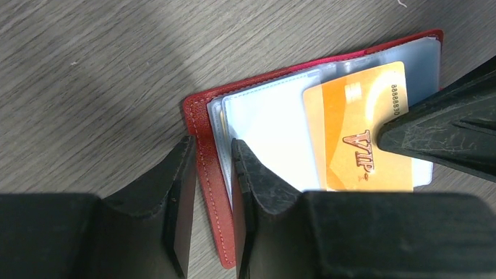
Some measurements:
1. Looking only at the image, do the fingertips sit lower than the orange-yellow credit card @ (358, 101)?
Yes.
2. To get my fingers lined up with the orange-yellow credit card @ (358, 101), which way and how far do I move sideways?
The left-right offset of the orange-yellow credit card @ (358, 101) with respect to the end effector is 7.8 cm right.
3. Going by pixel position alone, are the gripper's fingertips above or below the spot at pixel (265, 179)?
In the 2D image, the gripper's fingertips are above the spot at pixel (265, 179).
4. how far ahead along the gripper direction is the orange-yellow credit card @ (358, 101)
Only counting the approach direction, the orange-yellow credit card @ (358, 101) is forward of the fingertip plane by 2.5 cm.
